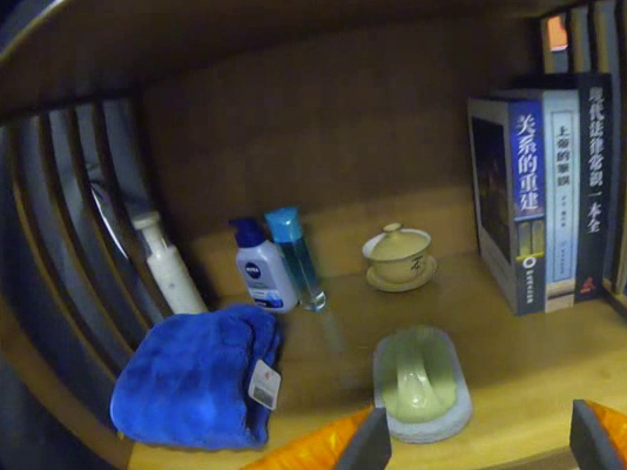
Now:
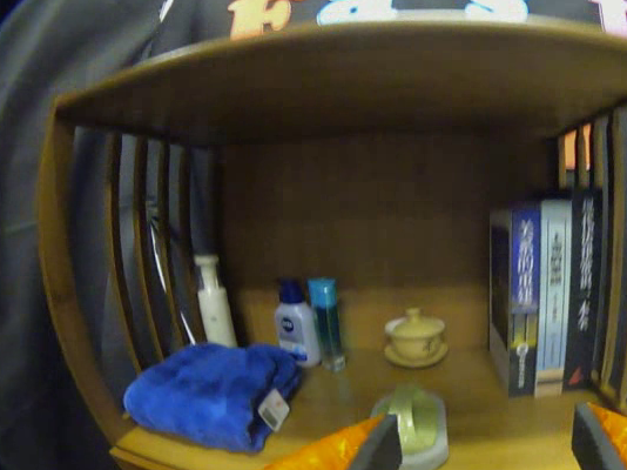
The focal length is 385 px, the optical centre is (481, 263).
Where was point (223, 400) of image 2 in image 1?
[209, 394]
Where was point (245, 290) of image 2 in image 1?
[197, 238]
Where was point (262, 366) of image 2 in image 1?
[237, 335]
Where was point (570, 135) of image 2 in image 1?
[558, 16]
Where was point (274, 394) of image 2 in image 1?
[259, 365]
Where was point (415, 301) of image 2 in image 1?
[390, 212]
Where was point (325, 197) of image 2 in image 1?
[266, 113]
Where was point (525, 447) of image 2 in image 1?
[549, 383]
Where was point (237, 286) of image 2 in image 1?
[187, 236]
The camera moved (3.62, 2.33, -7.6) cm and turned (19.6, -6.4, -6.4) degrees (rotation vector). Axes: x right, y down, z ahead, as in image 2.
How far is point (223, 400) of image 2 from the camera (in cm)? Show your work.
In image 1: (209, 394)
Lens distortion: too large to triangulate
Estimated depth ≈ 28.8 cm
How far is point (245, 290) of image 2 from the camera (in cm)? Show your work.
In image 1: (197, 238)
Lens distortion: too large to triangulate
Estimated depth ≈ 56.2 cm
